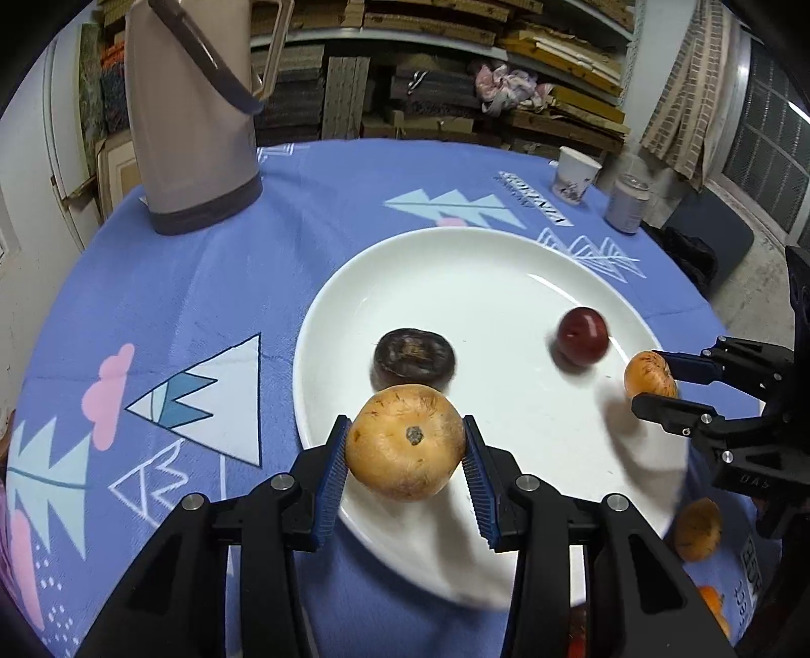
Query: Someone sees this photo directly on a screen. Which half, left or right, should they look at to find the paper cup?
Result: Right.
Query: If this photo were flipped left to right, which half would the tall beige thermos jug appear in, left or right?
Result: Right.
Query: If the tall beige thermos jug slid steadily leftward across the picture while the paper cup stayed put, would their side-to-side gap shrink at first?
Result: No.
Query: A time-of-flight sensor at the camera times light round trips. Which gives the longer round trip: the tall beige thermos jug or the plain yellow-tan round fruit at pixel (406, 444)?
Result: The tall beige thermos jug.
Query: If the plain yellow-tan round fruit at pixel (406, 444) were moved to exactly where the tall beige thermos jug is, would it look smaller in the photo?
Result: Yes.
